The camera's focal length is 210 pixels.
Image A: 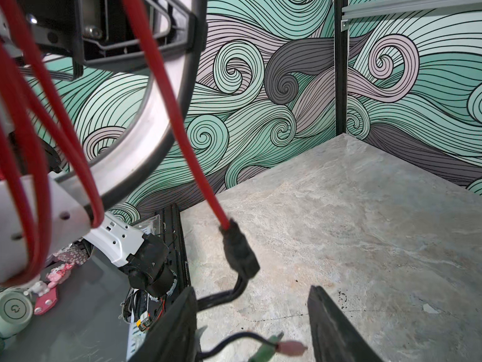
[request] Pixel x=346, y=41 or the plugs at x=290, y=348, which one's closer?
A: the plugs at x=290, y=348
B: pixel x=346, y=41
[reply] A
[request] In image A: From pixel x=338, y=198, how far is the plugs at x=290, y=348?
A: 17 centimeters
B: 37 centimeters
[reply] B
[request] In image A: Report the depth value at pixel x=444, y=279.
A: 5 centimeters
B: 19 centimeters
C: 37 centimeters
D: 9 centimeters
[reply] C
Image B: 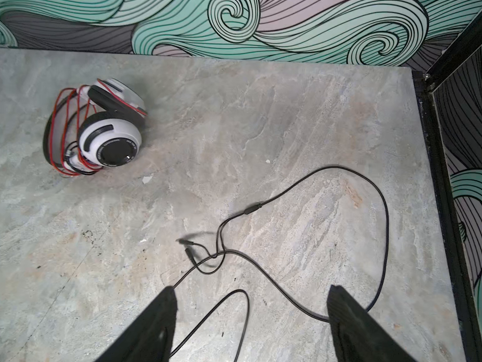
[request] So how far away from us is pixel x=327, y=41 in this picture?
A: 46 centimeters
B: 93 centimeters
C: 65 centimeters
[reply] A
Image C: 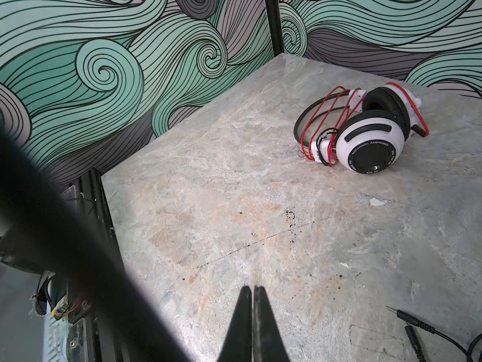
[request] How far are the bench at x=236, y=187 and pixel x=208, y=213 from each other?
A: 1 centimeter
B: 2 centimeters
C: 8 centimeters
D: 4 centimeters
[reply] C
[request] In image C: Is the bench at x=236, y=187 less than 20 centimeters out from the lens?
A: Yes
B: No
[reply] B
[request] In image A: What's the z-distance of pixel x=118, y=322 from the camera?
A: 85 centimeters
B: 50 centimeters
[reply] B
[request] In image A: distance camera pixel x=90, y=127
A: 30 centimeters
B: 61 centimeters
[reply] B
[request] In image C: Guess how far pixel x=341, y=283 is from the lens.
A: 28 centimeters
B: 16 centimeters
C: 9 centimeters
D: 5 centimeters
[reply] A
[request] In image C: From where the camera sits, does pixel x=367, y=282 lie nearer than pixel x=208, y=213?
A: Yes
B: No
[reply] A
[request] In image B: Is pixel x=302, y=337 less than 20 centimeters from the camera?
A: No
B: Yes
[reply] A
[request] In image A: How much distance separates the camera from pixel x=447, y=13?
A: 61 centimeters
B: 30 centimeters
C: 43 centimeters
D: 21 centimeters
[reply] C
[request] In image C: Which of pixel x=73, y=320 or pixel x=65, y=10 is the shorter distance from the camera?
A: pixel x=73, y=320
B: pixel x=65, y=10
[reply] A
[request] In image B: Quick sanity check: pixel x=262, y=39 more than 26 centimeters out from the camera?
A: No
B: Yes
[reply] B
